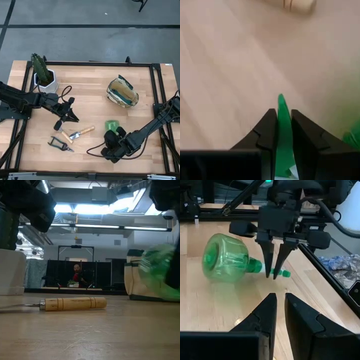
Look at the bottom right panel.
The span of the bottle located at <228, 259> from edge to edge is 0.079 m.
Lengthwise, the bottle located at <228, 259> comes in at around 0.126 m.
Judging by eye, the bottle located at <228, 259> is 0.277 m from the camera.
